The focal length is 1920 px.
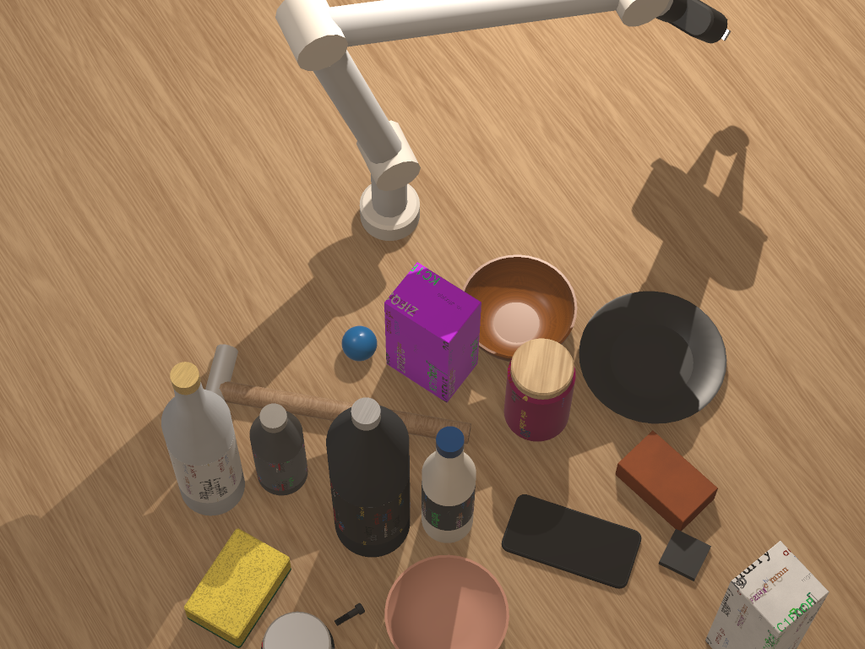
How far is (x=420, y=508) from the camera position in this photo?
2.238 meters

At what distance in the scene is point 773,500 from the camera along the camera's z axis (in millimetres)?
2245

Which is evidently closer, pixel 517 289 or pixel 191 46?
pixel 517 289

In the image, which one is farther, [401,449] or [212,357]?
[212,357]

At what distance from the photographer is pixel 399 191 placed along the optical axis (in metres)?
2.327

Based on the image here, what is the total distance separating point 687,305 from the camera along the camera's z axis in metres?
2.344

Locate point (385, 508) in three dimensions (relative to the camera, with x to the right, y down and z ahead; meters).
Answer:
(-0.051, 0.200, 2.084)

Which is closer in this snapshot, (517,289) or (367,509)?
(367,509)

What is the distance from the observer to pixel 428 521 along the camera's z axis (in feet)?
7.166

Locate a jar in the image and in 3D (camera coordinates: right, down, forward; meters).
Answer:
(539, 389), at (0.121, 0.074, 2.164)

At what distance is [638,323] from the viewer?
2345 mm

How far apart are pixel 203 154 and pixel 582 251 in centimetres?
50.2

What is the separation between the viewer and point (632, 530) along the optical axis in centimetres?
221.9

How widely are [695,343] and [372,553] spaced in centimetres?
47.5

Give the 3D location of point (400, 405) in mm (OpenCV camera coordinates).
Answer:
(-38, 97, 2298)

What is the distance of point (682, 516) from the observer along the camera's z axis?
219.8 centimetres

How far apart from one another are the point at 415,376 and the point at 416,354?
0.061m

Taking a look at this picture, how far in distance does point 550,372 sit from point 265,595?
0.407 metres

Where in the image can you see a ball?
[359,343]
